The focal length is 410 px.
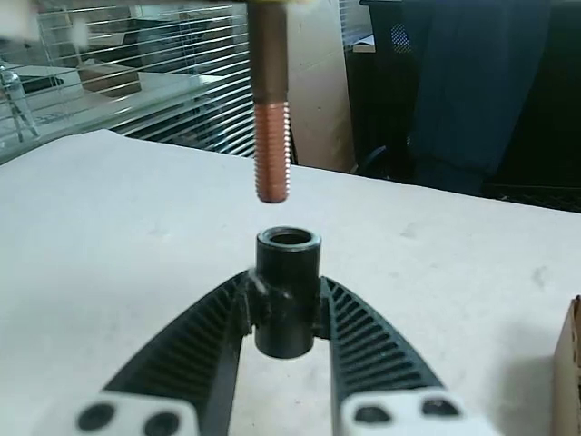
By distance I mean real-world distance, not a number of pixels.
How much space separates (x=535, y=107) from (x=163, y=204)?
1.429 ft

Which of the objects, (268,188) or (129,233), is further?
(129,233)

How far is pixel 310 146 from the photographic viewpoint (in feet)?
3.851

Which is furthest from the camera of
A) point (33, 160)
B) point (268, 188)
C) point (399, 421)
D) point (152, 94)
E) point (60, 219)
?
point (152, 94)

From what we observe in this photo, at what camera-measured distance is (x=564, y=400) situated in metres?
0.197

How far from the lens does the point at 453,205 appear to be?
0.410 meters

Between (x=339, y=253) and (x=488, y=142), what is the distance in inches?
8.31

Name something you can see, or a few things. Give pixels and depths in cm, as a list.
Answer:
- black sleeve (288, 289): 12.9 cm

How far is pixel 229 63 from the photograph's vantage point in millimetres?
1020

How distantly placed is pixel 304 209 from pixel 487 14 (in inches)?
10.10

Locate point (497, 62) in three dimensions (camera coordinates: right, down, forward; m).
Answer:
(0.193, -0.151, 0.399)

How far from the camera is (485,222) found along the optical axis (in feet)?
1.240

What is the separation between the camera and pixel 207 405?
80 millimetres

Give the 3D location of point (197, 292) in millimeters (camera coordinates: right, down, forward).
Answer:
(-80, 59, 323)

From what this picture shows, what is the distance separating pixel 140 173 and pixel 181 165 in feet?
0.171

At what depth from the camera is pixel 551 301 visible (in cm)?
28.8

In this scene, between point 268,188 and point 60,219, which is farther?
point 60,219

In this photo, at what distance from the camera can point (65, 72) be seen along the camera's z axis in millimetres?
736
